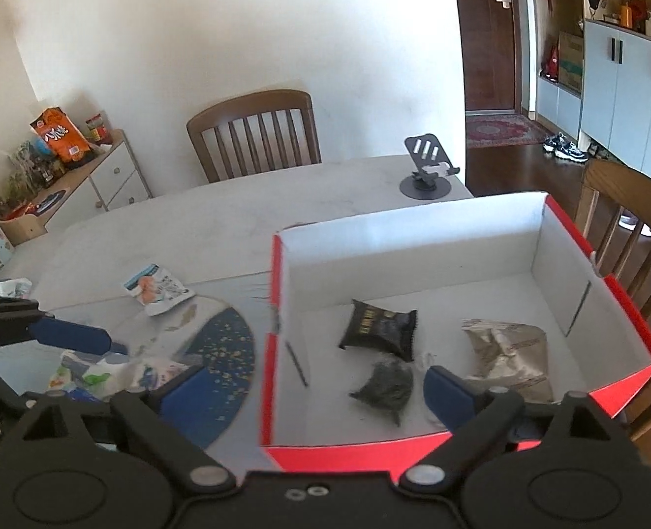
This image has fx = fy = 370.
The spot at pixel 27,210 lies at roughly 85 cm from the camera.
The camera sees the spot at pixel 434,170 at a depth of 50 cm.
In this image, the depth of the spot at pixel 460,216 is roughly 34 cm.
